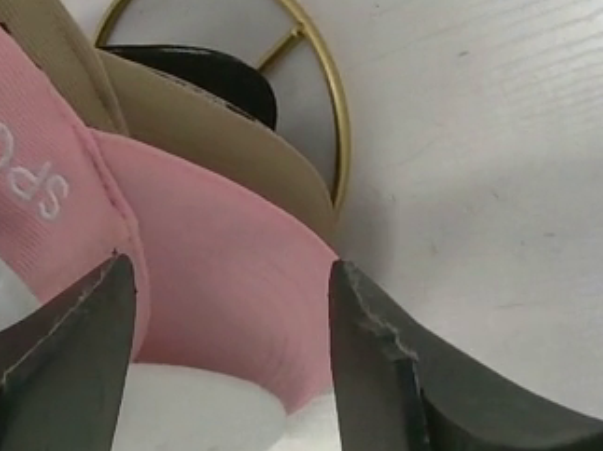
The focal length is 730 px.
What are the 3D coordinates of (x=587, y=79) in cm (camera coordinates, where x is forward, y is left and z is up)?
(22.1, -8.5, 4.4)

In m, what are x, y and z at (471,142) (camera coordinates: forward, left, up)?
(0.246, -0.056, 0.028)

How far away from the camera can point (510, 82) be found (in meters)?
0.234

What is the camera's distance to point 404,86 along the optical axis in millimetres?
254

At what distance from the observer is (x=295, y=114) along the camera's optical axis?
0.281 metres

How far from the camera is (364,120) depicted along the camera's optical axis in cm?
26.6

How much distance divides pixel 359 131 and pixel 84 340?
0.176m

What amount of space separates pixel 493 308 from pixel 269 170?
0.320 feet

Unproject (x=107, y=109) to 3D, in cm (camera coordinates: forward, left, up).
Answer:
(16.4, 4.4, 2.7)

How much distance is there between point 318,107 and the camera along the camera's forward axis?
275mm

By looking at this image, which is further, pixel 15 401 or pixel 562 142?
pixel 562 142

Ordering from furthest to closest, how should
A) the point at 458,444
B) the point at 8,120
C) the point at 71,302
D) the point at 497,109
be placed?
the point at 497,109 → the point at 8,120 → the point at 71,302 → the point at 458,444

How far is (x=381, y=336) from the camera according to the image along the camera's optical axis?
0.103 metres

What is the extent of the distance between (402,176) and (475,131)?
31 millimetres

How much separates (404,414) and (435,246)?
189 mm

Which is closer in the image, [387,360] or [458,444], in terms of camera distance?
[458,444]

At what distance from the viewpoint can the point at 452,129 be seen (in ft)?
0.814

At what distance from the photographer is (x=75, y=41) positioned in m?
0.156

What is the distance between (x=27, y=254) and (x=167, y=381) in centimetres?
6.6

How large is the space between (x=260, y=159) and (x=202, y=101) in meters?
0.025

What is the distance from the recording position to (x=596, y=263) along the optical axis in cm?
23.3

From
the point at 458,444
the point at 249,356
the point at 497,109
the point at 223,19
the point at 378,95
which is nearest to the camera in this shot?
the point at 458,444
